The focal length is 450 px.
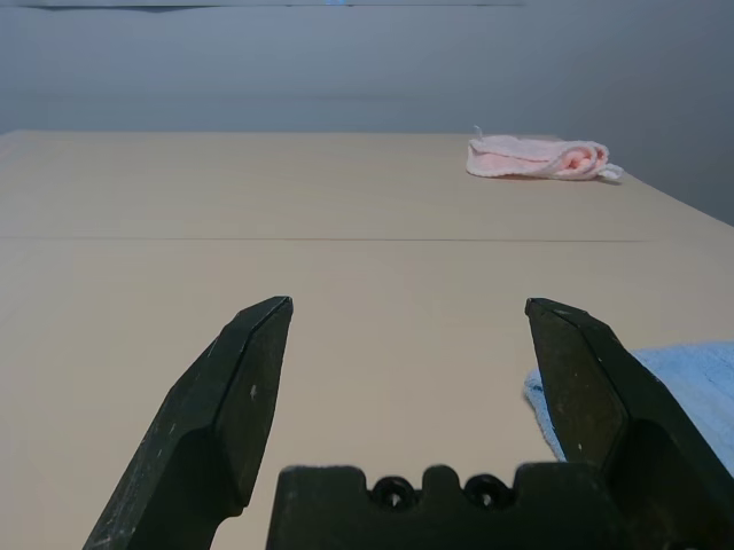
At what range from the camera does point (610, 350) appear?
0.090 meters

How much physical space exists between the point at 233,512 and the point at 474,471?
14.2cm

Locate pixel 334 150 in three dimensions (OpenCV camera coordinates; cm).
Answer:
(-4.6, -20.5, 77.4)

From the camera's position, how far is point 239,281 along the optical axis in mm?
357

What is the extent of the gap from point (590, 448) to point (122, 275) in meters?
0.368

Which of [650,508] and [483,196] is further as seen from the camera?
[483,196]

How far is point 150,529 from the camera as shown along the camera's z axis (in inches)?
2.53

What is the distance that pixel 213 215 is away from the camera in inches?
19.29

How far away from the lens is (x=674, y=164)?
3.430 ft

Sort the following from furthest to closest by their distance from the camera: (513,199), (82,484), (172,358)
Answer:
(513,199) → (172,358) → (82,484)

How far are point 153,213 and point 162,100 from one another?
0.519 m

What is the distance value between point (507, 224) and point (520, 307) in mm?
170

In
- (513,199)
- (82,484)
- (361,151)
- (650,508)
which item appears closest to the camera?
(650,508)

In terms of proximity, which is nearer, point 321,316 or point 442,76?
point 321,316

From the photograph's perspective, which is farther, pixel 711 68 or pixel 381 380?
pixel 711 68

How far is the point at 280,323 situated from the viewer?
11.2 cm

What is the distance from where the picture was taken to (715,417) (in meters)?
0.193

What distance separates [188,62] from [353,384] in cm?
84.6

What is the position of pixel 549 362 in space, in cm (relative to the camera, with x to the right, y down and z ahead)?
(4.6, 2.2, 10.9)

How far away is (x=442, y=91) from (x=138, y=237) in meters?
0.696

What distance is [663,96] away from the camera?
96.5cm

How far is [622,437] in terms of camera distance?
7.7 cm

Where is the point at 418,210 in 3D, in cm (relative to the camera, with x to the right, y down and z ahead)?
(6.3, -6.8, 50.7)
